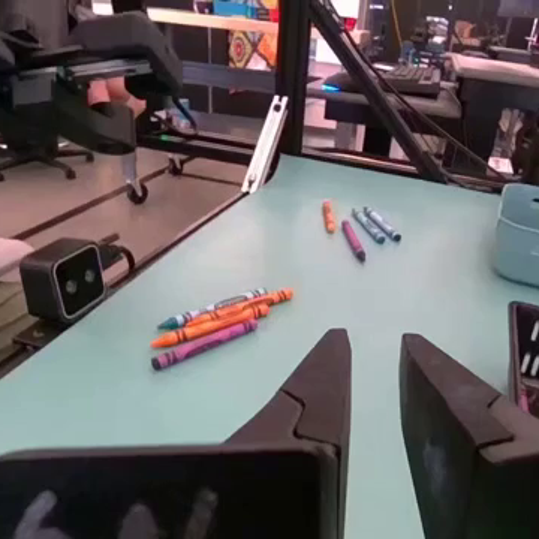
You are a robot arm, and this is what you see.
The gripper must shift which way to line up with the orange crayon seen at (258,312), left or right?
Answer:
Left.
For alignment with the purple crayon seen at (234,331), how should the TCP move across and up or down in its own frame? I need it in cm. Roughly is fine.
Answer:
8cm to the left, then 10cm down.
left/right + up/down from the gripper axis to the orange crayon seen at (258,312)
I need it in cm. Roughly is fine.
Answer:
7cm to the left, then 10cm down.
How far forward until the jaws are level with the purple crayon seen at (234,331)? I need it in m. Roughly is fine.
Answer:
0.21m.
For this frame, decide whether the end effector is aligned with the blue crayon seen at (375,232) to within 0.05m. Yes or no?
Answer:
No.
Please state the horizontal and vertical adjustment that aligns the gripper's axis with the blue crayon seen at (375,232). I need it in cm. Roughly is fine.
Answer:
3cm to the right, then 9cm down.
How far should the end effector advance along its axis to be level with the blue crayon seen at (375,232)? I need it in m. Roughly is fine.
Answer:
0.42m.
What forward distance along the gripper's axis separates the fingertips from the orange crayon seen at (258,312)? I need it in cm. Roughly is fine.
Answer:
24cm.
